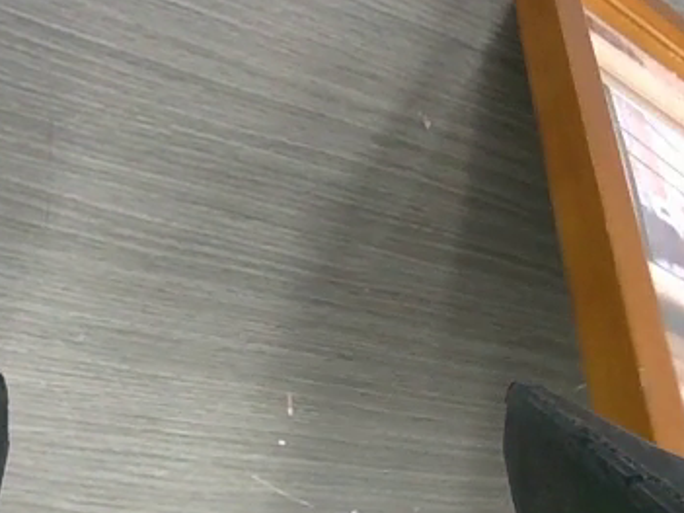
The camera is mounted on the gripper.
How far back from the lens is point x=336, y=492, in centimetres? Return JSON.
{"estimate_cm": 39.3}

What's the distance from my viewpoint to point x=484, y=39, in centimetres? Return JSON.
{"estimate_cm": 41.4}

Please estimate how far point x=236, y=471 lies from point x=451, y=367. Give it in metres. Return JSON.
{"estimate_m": 0.120}

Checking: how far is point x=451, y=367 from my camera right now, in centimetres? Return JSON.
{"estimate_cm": 42.1}

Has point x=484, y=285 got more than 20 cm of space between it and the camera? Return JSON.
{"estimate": true}

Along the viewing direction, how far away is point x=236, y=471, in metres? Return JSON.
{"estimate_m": 0.365}

